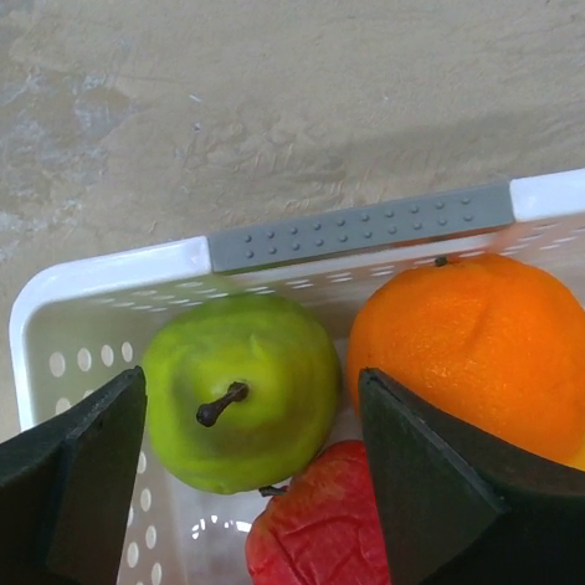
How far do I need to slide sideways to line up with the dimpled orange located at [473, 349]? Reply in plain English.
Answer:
Roughly 6.0 cm right.
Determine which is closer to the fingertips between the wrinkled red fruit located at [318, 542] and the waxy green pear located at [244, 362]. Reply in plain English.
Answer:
The waxy green pear is nearest.
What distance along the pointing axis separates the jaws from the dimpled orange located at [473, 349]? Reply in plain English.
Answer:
0.6 cm along the approach axis.
